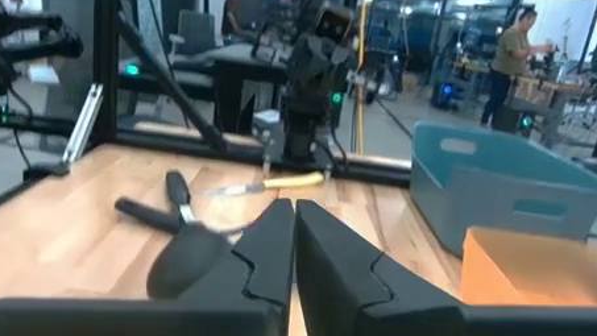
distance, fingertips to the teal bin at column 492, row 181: 446 millimetres
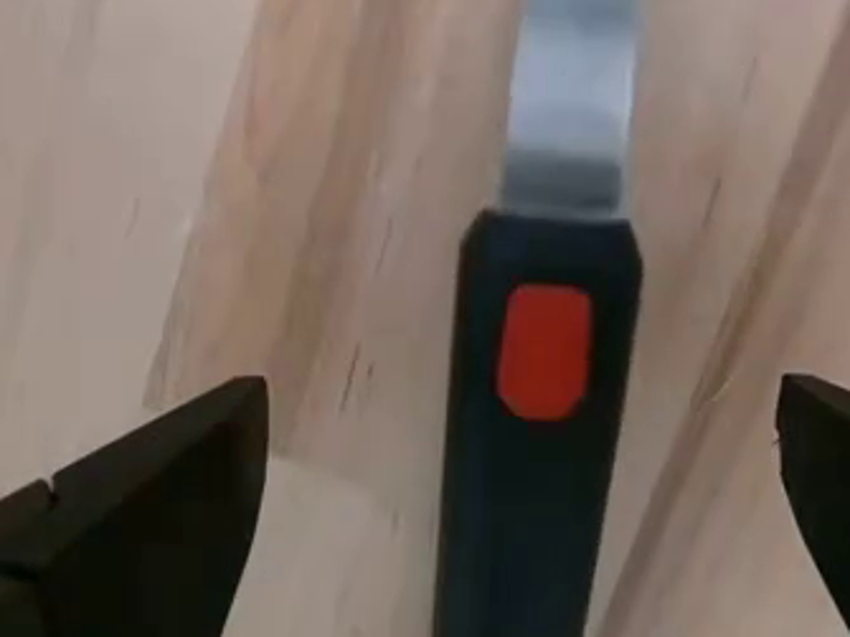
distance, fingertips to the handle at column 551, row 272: 20 millimetres
